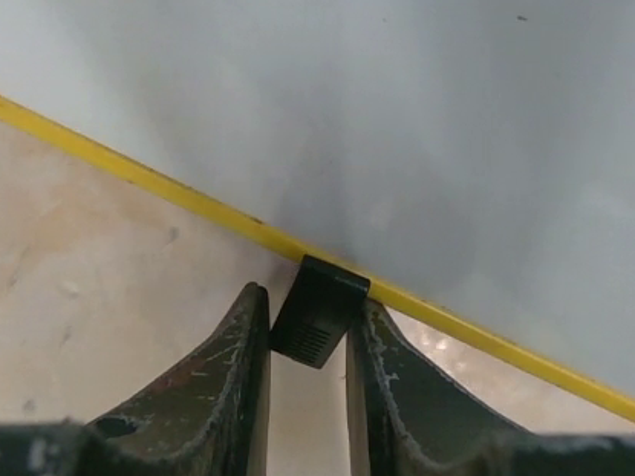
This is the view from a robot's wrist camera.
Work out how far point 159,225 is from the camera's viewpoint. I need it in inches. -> 6.1 inches
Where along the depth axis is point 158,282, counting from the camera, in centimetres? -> 15.6 centimetres
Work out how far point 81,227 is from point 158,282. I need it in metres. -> 0.021 metres
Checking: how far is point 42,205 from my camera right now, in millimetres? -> 151 millimetres
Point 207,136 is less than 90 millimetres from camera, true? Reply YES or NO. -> NO
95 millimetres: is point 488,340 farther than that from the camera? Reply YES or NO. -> YES
